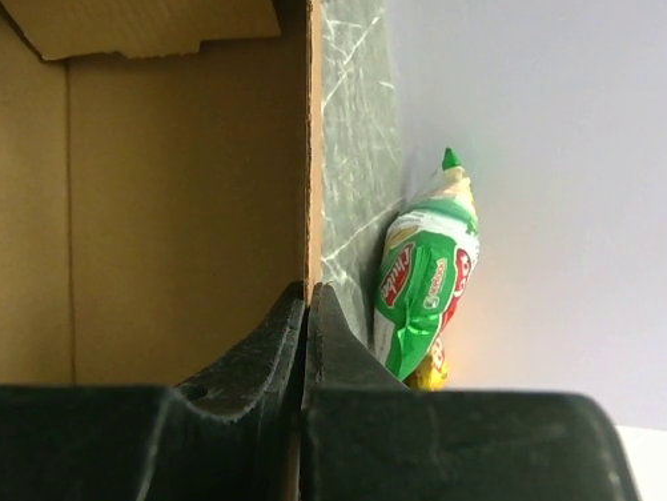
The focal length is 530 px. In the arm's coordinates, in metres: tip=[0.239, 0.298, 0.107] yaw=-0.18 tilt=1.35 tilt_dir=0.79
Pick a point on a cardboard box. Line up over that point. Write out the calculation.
Cardboard box: at (105, 216)
Spot straight below the gripper: (81, 288)
Error right in the picture ≈ 0.003 m
Error up in the picture ≈ 0.026 m
Picture right, in the arm's axes = (cos(yaw), sin(yaw)) = (cos(-0.18), sin(-0.18)) = (0.984, -0.179)
Picture up, in the arm's axes = (-sin(yaw), cos(yaw)) = (0.179, 0.984)
Move = error right × picture right + error up × picture up = 0.003 × (0.984, -0.179) + 0.026 × (0.179, 0.984) = (0.008, 0.025) m
Goal = tip + move = (0.239, 0.298) + (0.008, 0.025) = (0.247, 0.323) m
Distance to move = √(0.008² + 0.025²) = 0.026 m
Lined up to begin with (within 0.02 m)? 0.026 ≥ 0.02, so no
